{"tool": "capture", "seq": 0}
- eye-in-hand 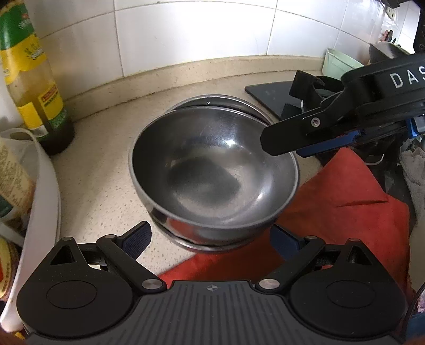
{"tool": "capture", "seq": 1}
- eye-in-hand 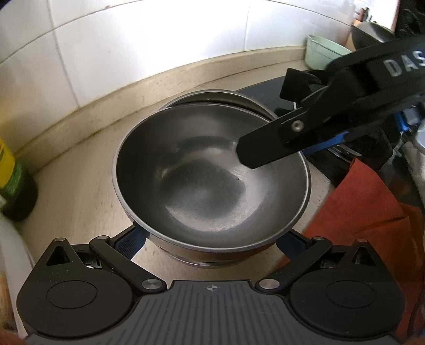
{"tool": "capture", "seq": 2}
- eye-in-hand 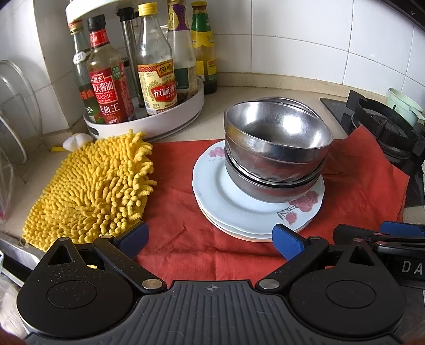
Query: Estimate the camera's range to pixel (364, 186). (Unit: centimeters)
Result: 24.1 cm
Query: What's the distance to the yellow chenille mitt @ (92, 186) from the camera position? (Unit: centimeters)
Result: 25.3 cm
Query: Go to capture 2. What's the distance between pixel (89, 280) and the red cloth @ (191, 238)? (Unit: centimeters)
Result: 16.5 cm
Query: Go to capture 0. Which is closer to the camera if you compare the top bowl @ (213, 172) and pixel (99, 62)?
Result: The top bowl @ (213, 172)
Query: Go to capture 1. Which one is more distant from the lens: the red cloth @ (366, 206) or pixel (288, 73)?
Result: Pixel (288, 73)
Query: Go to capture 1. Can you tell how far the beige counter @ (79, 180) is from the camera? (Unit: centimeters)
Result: 20.0 cm
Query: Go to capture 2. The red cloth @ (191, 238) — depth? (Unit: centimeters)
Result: 21.5 cm
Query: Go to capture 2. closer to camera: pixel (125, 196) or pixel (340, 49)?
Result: Pixel (125, 196)
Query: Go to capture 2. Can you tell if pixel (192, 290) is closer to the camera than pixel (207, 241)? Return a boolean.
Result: True
